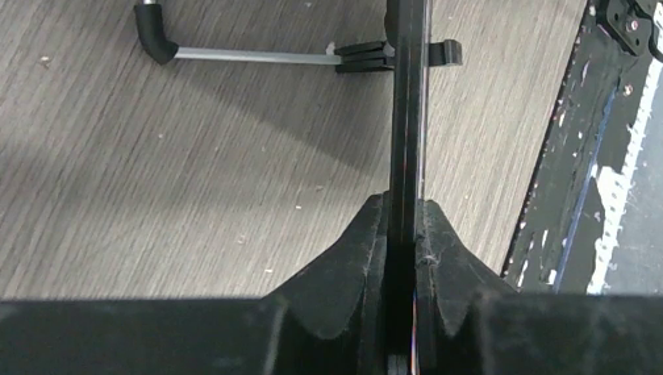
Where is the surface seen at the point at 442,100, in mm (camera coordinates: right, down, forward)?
(70, -54, 349)

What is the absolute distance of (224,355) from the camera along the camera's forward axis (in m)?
0.034

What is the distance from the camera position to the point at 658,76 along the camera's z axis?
49.4 centimetres

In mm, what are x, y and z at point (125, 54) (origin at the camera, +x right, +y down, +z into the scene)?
(-85, -56, 247)

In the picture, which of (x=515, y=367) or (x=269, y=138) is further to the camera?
(x=269, y=138)

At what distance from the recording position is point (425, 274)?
0.092 meters

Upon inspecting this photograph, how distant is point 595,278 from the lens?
462 millimetres

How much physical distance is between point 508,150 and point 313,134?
16.0cm

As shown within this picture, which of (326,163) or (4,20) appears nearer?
(4,20)

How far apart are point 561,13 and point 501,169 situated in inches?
5.23

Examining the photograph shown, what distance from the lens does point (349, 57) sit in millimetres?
305

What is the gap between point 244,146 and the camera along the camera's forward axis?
280 mm

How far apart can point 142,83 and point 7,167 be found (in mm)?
59

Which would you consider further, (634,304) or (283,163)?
(283,163)

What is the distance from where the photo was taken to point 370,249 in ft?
0.343

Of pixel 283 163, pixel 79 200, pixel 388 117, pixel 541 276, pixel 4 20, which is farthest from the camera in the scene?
pixel 541 276

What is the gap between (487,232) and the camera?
1.259 ft

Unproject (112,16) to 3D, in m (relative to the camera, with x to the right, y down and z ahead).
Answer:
(-0.089, -0.071, 0.242)

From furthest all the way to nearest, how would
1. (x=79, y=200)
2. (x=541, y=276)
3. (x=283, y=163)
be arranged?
(x=541, y=276) → (x=283, y=163) → (x=79, y=200)

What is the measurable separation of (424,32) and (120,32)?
0.584 feet

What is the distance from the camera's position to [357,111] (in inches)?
12.37

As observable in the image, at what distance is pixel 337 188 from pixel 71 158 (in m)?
0.129

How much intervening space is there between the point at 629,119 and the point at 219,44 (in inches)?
14.77
